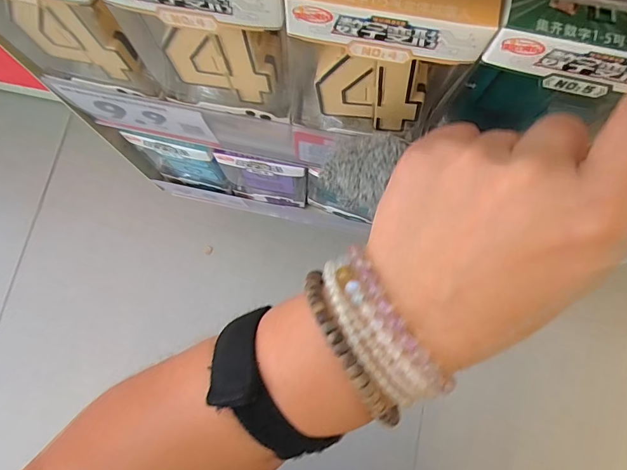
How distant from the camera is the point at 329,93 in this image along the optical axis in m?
0.210

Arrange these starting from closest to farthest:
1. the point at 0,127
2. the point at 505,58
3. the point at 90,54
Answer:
the point at 505,58 < the point at 90,54 < the point at 0,127

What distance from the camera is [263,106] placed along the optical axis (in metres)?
0.234

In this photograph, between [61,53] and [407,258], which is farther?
[61,53]

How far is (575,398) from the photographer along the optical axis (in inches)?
21.99

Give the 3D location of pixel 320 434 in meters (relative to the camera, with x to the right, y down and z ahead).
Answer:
(0.003, 0.079, 0.157)

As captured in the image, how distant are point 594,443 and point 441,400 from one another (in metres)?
0.212

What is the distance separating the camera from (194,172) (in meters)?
0.404

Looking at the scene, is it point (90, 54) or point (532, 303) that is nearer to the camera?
point (532, 303)

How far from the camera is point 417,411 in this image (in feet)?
1.804

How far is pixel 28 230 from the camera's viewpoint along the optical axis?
582 mm

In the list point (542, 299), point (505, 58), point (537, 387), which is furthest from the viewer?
point (537, 387)

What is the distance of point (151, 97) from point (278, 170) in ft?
0.396

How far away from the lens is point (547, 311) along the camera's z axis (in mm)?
129

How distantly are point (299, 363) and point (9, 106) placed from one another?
74.8 cm

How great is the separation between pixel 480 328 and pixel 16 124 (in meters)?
0.828

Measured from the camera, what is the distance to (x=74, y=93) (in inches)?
9.94

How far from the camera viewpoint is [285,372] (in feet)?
0.500

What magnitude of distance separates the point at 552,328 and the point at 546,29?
0.533m

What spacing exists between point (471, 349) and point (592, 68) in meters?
0.111

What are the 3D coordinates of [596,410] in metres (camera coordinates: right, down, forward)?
(0.385, 0.239, 0.557)

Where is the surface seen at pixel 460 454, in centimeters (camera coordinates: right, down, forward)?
(19.6, 29.5, 54.1)
